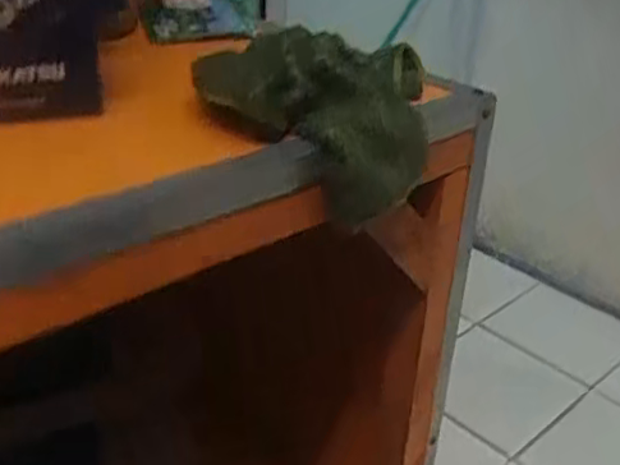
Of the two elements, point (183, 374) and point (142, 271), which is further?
point (183, 374)

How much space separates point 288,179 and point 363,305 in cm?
13.0

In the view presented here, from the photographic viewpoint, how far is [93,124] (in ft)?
1.633

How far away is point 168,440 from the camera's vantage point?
86.6cm

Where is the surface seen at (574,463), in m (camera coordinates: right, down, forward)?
(0.511, 0.446, 1.448)

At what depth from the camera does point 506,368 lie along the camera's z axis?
4.535 ft

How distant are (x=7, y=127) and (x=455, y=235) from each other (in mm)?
340

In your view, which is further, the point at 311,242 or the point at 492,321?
the point at 492,321

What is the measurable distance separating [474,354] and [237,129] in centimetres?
91.5

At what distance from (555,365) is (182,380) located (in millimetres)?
866

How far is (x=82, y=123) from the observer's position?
1.609ft

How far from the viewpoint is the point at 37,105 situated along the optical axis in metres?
0.461

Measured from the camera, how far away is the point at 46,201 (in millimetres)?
602

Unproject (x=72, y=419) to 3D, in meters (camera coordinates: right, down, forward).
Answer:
(-0.246, 0.194, 0.790)

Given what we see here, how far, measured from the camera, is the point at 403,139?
51.5cm

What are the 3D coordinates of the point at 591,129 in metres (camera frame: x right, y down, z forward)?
(0.534, -0.196, 1.424)

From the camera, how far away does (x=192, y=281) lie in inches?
17.12

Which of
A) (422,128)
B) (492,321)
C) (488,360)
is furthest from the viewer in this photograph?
(492,321)

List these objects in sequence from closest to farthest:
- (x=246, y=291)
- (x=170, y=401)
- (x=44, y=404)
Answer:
(x=246, y=291)
(x=44, y=404)
(x=170, y=401)

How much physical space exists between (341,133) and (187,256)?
0.124m

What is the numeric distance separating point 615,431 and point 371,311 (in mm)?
1153

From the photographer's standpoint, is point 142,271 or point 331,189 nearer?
point 142,271

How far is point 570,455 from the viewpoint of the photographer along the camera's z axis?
1449mm
